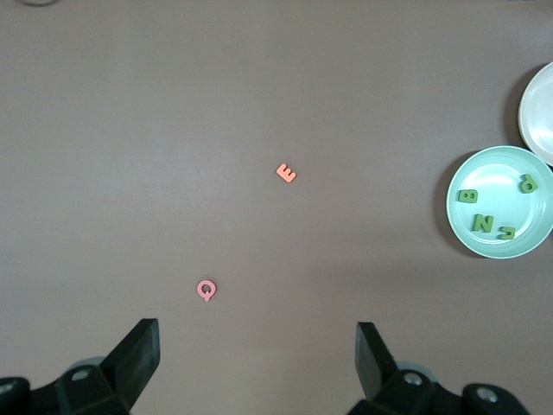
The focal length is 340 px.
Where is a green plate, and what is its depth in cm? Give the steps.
Position in the image: (499, 194)
Opposite edges: (499, 146), (499, 258)
Size in pixels = 258 - 146 = 112 px
Actual size ≈ 19.6 cm
Distance = focal length × actual size / size in pixels = 340 × 19.6 / 112 = 59.5 cm
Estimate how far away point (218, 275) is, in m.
0.62
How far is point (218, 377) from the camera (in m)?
0.63
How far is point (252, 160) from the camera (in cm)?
60.8
